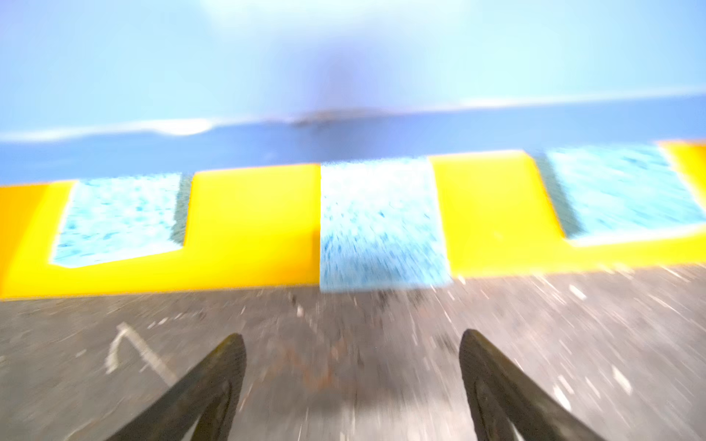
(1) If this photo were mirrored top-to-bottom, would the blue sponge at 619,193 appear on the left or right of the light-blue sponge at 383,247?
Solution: right
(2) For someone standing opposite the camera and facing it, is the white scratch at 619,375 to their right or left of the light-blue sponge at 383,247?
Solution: left
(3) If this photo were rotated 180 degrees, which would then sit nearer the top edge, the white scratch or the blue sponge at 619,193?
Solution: the white scratch
